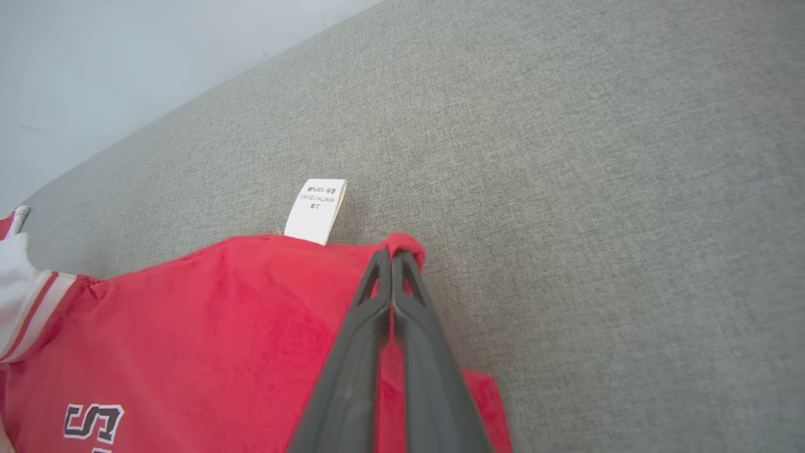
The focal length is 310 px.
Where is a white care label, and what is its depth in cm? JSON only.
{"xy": [316, 211], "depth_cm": 14.3}
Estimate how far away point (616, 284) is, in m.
0.120
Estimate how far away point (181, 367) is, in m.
0.162
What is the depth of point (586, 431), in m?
0.109
